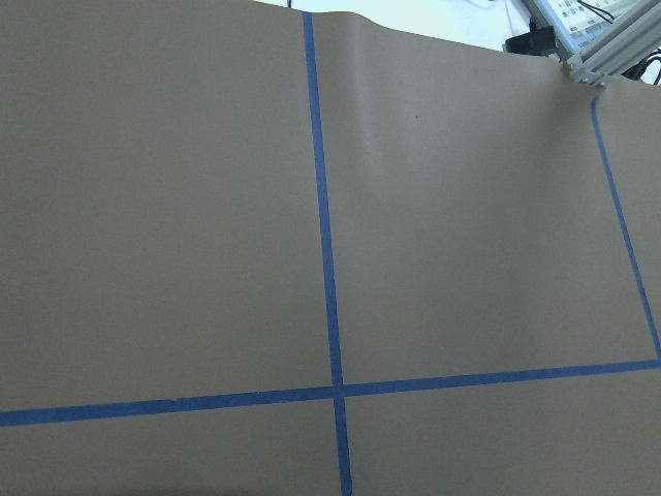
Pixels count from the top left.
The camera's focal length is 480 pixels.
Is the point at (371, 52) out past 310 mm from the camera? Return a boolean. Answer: True
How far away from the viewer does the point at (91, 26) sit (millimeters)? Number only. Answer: 430
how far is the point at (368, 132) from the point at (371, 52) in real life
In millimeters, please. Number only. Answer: 105
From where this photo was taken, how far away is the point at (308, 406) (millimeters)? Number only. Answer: 396
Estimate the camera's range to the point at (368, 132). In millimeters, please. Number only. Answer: 502
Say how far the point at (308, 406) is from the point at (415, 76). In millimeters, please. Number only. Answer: 379
